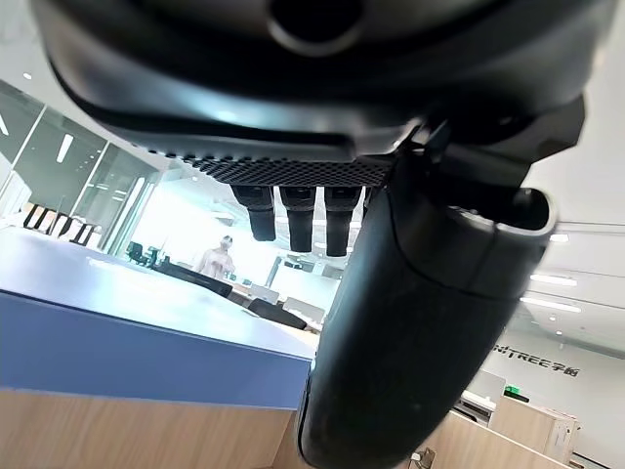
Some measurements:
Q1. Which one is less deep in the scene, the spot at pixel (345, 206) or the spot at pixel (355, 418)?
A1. The spot at pixel (355, 418).

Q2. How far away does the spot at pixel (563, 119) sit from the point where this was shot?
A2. 0.056 m.

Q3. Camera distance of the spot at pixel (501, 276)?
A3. 0.062 m.

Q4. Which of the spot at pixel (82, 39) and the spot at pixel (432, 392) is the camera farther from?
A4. The spot at pixel (432, 392).

